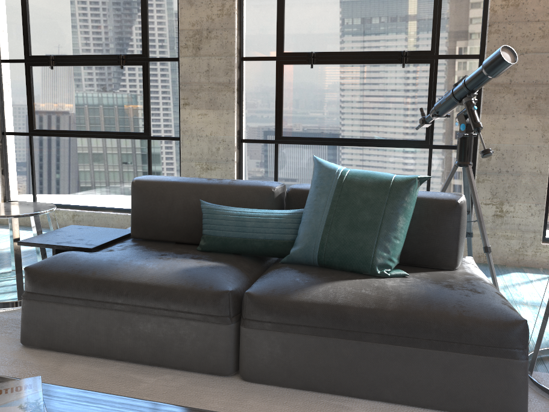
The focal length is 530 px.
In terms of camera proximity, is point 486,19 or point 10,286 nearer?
point 10,286

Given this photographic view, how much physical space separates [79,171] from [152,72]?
3.61ft

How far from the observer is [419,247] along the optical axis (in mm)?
2327

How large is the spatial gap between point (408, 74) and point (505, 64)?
105cm

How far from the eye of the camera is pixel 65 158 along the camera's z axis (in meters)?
4.67

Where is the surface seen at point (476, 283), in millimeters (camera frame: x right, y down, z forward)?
(794, 306, 2092)

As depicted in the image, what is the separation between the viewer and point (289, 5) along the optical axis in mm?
3944

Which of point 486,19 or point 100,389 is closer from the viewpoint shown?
point 100,389

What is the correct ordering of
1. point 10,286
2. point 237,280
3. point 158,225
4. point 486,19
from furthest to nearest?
point 486,19 → point 10,286 → point 158,225 → point 237,280

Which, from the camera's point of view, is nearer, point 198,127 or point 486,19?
point 486,19

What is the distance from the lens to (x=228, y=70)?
4076 mm

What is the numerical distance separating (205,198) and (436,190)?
1964 millimetres

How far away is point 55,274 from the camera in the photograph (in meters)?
2.27

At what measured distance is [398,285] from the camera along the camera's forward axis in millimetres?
2012

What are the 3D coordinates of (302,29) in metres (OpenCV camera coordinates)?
(0.21, -1.30, 3.95)

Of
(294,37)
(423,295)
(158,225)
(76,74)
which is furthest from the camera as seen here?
(76,74)

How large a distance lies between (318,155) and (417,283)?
2.15 meters

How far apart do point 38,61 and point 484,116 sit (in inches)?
143

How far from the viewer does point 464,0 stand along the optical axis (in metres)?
3.62

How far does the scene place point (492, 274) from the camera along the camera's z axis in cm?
299

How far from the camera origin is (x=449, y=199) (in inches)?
90.5

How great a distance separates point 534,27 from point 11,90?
4189 mm

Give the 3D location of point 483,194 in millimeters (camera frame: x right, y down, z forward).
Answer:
(1463, -80, 3720)
